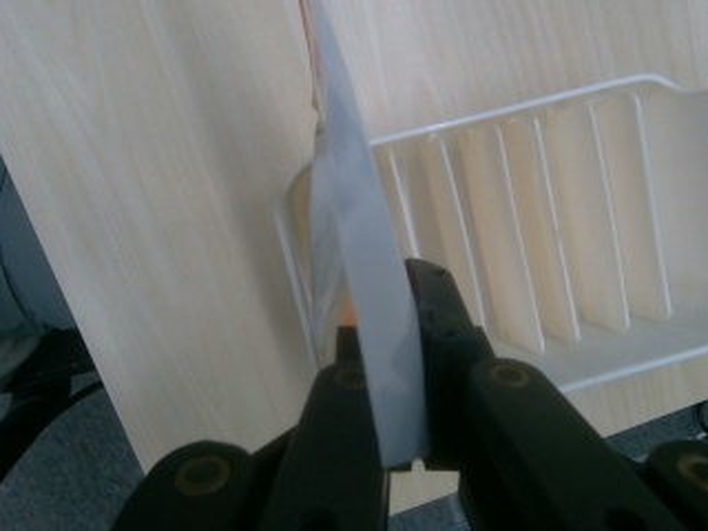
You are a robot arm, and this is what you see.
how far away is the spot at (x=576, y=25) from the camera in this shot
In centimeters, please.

about 29.9 cm

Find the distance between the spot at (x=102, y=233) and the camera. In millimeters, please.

about 302 mm

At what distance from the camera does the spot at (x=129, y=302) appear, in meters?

about 0.309 m

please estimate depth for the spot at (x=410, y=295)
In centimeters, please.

about 8.1 cm

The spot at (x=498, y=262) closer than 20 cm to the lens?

no

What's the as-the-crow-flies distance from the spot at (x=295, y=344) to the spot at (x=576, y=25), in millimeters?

about 272 mm

